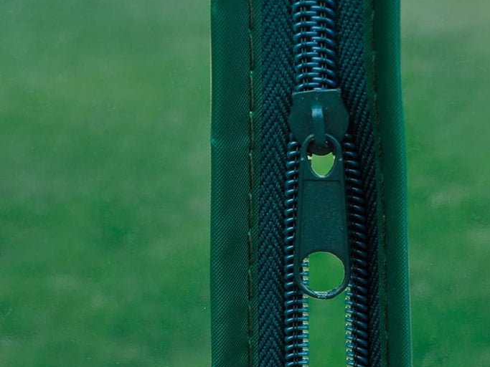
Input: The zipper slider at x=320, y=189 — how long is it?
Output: 4.2 cm.
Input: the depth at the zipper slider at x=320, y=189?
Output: 25.2 cm.
